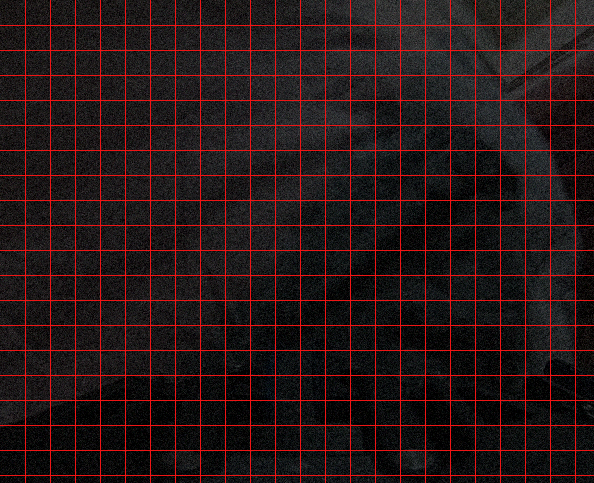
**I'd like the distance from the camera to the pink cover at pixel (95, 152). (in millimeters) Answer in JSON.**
{"estimate_mm": 175}

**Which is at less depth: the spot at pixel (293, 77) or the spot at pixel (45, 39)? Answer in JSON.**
{"estimate": "spot at pixel (45, 39)"}

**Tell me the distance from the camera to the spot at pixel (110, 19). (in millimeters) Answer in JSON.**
{"estimate_mm": 216}

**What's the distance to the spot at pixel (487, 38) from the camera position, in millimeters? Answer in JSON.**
{"estimate_mm": 1201}

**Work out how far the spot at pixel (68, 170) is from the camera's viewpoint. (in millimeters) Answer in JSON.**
{"estimate_mm": 164}

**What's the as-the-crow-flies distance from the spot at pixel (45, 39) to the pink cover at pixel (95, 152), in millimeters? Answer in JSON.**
{"estimate_mm": 98}

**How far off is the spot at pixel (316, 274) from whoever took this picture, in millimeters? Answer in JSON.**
{"estimate_mm": 201}

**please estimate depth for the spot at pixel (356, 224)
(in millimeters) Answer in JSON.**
{"estimate_mm": 225}

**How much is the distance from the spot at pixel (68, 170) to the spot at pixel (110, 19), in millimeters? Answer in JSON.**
{"estimate_mm": 132}

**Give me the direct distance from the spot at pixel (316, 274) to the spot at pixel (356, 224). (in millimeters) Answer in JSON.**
{"estimate_mm": 43}

